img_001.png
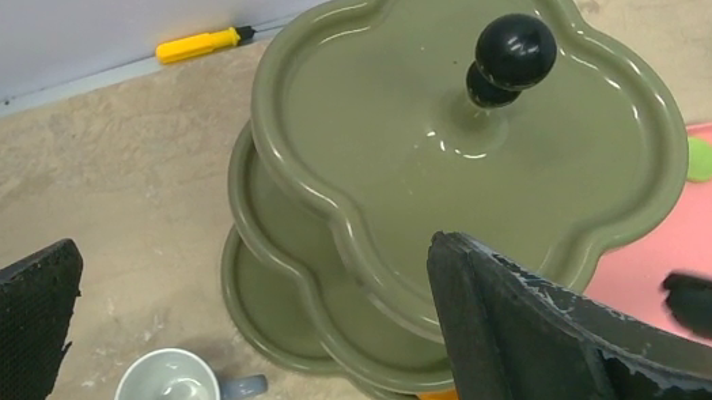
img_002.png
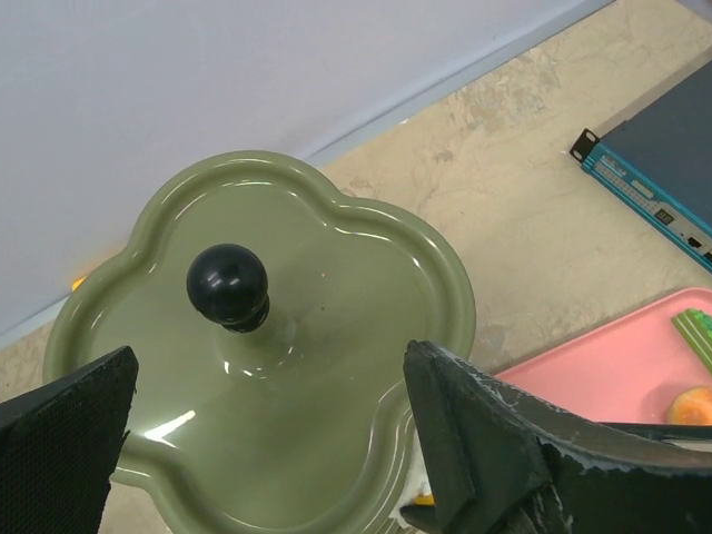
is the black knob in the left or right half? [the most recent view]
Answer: left
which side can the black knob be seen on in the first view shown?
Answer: right
